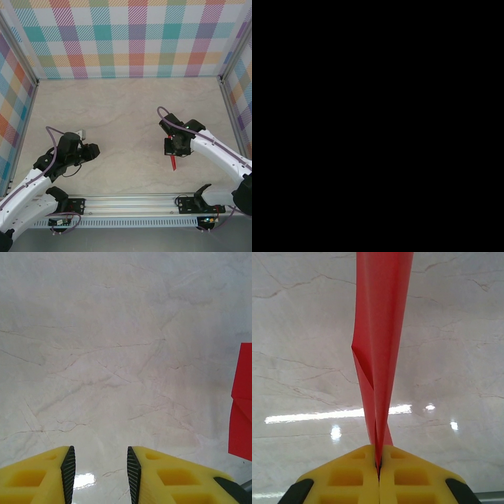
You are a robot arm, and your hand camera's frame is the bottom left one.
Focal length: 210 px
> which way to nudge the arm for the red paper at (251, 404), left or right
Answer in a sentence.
Aligning the TCP with the red paper at (251, 404) requires a shift to the right.
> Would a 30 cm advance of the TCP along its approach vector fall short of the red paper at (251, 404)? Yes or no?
no
